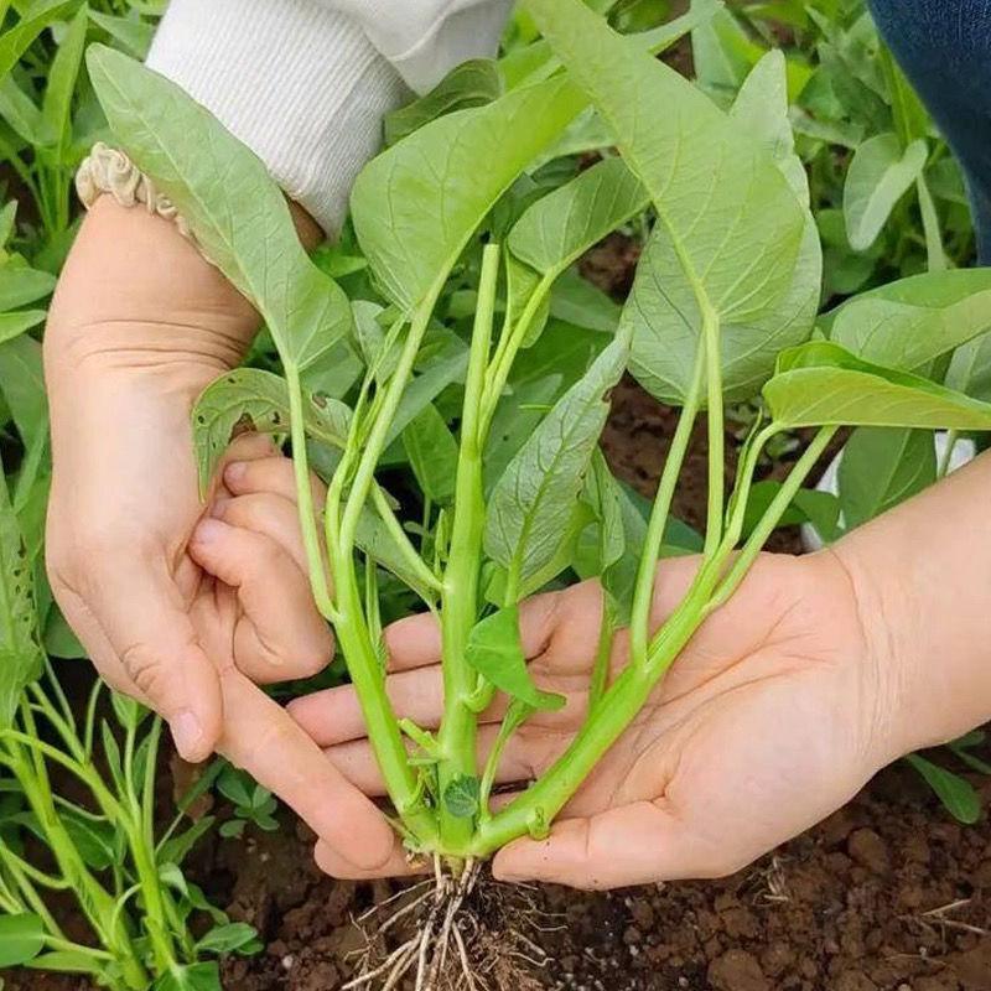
Query: For this image, determine the depth of the hollow green stem near column 467, row 571. Answer in m.
Result: approx. 0.585 metres
Query: Is the green leaf near column 698, row 216 in excess of 0.3 metres from the lens? Answer yes or no.
Result: yes
Query: So how far is the hollow green stem near column 467, row 571 from the green leaf near column 698, row 216 in m?
Result: approx. 0.122 metres
Query: Tell me the distance from the viewpoint to pixel column 286, row 288. Answer in m.
Result: approx. 0.580 metres
Query: In the actual world, pixel column 922, row 512 is how far from pixel column 286, row 288 in m?
Result: approx. 0.197 metres
Query: Camera-to-pixel column 922, row 512 range in m?
Result: approx. 0.597 metres
Query: How far away does pixel column 503, row 838 sit from the point where this was shot in m?
Result: approx. 0.593 metres
Query: How far is pixel column 512, row 118 to pixel column 503, row 838 in m?
Result: approx. 0.208 metres
